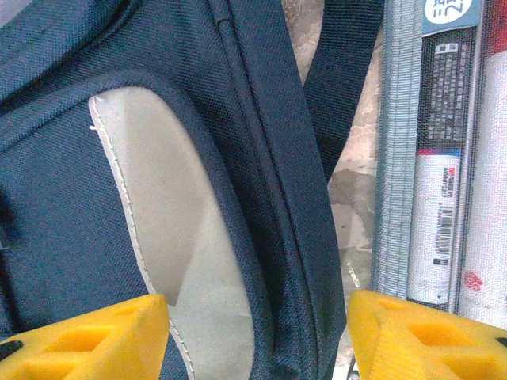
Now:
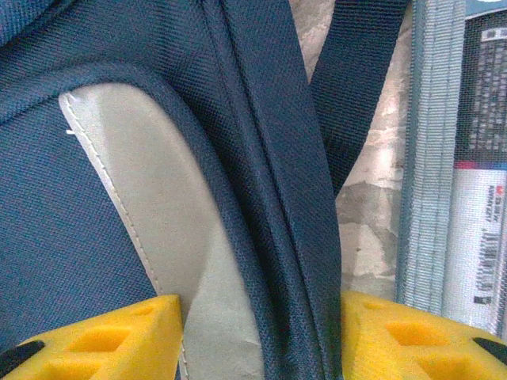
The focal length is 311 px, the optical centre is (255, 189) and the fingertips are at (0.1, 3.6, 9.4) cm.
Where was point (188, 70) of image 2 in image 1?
[205, 77]
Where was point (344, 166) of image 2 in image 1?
[332, 157]
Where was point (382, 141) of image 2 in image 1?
[362, 135]
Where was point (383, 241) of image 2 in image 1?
[364, 219]
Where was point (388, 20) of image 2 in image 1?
[365, 37]
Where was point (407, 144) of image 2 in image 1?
[380, 136]
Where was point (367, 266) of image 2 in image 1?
[351, 240]
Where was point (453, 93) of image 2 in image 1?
[414, 95]
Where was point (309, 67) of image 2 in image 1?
[302, 75]
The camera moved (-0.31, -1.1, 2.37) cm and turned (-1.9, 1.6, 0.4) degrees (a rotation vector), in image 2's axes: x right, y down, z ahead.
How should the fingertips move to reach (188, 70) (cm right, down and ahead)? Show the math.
Same point in image 1: (205, 77)
Lens distortion: small
With the camera's turn undone = (205, 77) rotated by (1.9, -1.6, -0.4) degrees = (195, 65)
Shift in x = 195 - 188 = 7 px, too small to triangulate
Depth ≈ 9.1 cm
Right of the camera = (x - centre x) × depth / focal length = (188 - 255) × 9.1 / 311 = -2.0 cm
Down from the camera = (y - centre y) × depth / focal length = (70 - 189) × 9.1 / 311 = -3.5 cm
Offset = (right, down, depth) - fingertips = (-2.0, -3.5, 9.1) - (0.1, 3.6, 9.4) = (-2.1, -7.1, -0.3) cm
Between the fingers? no
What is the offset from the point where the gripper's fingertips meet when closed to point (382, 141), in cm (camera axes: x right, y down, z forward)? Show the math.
Same point in image 1: (362, 135)
Lens distortion: small
With the camera's turn undone = (362, 135) rotated by (1.9, -1.6, -0.4) degrees = (353, 124)
Shift in x = 353 - 382 = -29 px
Pixels from centre = 353 - 255 = 98 px
Depth = (focal length × move right - pixels from centre × move ahead) / shift = (311 × (-0.31) - 98 × 2.37) / (-29) = (-96.41 - 232.26) / (-29) = -328.67 / (-29) = 11.3 cm
Right of the camera = (x - centre x) × depth / focal length = (382 - 255) × 11.3 / 311 = 4.6 cm
Down from the camera = (y - centre y) × depth / focal length = (141 - 189) × 11.3 / 311 = -1.7 cm
Offset = (right, down, depth) - fingertips = (4.6, -1.7, 11.3) - (0.1, 3.6, 9.4) = (4.5, -5.3, 1.9) cm
Between the fingers? no
